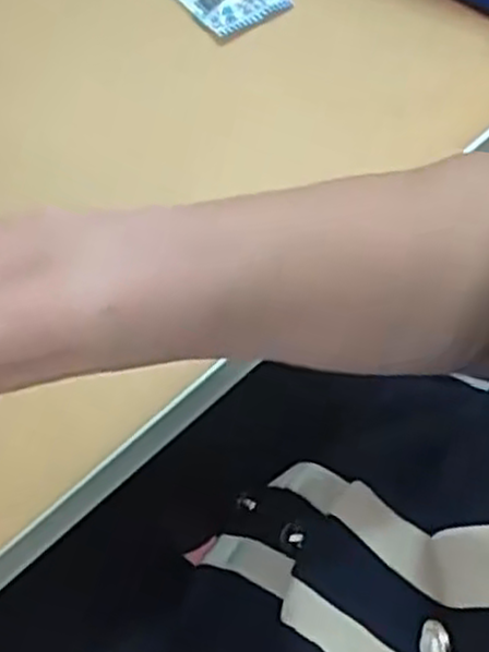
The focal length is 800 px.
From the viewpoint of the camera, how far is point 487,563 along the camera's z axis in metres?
0.26

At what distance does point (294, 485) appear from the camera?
48.0 cm

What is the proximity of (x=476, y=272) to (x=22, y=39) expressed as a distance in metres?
0.39

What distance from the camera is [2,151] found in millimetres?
565

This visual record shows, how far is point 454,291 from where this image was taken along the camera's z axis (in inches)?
12.68

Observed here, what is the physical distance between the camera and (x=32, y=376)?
0.728ft

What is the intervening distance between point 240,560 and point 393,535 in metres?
0.12

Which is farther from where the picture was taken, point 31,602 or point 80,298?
point 31,602

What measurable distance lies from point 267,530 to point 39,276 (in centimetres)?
27.9

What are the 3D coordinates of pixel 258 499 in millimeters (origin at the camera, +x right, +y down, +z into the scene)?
(8, 106, 494)

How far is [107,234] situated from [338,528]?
20.2 cm

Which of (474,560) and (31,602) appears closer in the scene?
(474,560)

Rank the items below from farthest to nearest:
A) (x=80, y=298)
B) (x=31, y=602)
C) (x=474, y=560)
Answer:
(x=31, y=602)
(x=474, y=560)
(x=80, y=298)

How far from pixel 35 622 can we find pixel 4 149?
32.2 cm

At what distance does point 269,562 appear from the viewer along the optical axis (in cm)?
42.1

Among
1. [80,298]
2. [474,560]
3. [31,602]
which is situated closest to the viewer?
[80,298]

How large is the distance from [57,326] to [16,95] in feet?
1.36

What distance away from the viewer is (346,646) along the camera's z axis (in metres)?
0.30

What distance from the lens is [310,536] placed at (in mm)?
378

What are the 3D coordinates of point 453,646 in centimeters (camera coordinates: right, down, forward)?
(6.8, 10.5, 27.3)

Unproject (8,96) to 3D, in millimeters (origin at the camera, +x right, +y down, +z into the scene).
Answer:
(-173, -169, 572)

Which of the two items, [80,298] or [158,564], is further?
[158,564]

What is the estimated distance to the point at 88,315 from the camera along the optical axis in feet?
0.72
